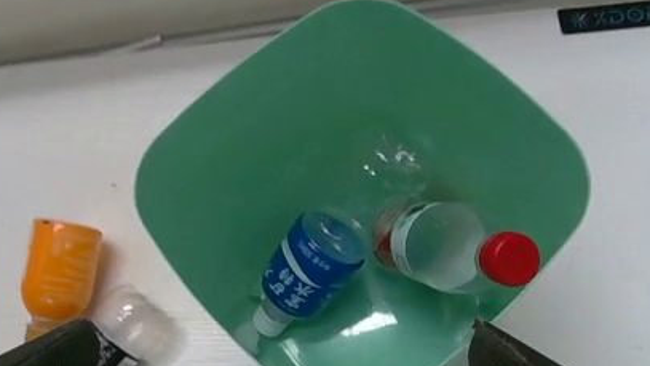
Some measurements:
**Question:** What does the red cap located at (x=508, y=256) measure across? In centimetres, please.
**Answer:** 3.3 centimetres

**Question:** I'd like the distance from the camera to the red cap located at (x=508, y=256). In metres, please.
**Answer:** 0.354 metres

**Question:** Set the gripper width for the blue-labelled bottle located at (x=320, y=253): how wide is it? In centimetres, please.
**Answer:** 5.7 centimetres

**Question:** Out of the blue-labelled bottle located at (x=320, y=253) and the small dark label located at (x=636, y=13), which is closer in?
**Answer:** the blue-labelled bottle

